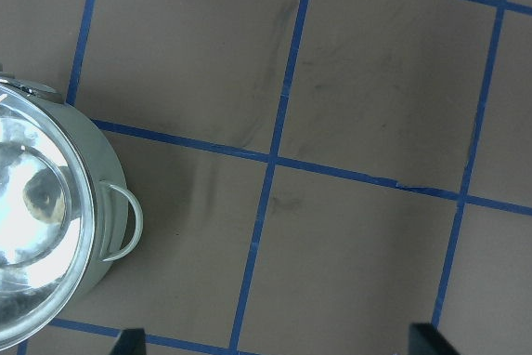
[INFO] the pot @ (36, 196) horizontal side vs hand: left
[INFO] the pot @ (36, 196) forward distance from tips along the gripper's axis: 11 inches
